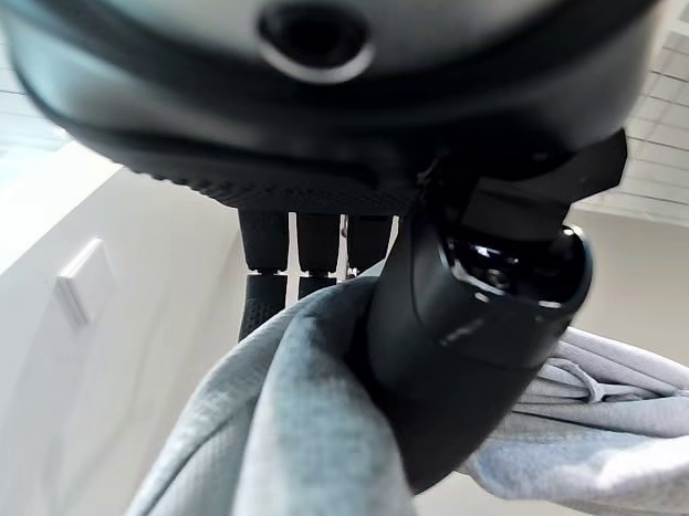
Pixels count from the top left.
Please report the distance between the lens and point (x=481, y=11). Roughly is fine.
4 cm
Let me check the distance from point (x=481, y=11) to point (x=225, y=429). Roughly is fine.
9 cm
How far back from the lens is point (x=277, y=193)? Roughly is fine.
8 cm
